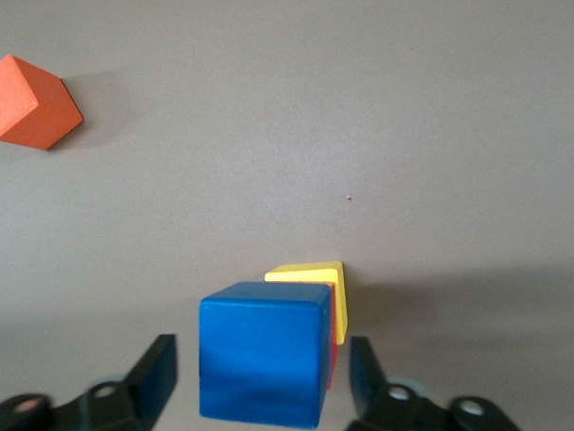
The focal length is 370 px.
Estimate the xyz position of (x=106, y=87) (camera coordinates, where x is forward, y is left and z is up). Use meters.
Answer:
(0.327, 0.160, 0.113)

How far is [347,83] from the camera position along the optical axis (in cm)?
28.5

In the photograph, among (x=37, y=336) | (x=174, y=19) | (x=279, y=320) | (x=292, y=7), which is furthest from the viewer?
(x=37, y=336)

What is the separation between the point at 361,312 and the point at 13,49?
39.4 centimetres

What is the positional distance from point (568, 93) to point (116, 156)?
0.355 metres

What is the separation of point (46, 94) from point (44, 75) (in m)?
0.025

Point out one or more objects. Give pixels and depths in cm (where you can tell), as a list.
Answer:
- red cube [333,330]
- blue cube [263,354]: 14.0 cm

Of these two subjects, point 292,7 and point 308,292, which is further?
point 292,7

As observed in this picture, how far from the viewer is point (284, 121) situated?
0.295 meters

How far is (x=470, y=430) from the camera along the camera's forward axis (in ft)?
0.300

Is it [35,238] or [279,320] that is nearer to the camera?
[279,320]

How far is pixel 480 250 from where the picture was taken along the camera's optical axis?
264mm

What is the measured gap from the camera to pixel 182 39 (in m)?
0.313

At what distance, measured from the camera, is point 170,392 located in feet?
0.469

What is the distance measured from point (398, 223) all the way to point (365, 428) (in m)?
0.205

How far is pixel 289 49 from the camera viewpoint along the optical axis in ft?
0.967

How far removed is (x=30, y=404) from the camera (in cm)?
10.0

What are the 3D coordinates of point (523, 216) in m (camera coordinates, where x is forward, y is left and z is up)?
(0.259, -0.168, -0.001)
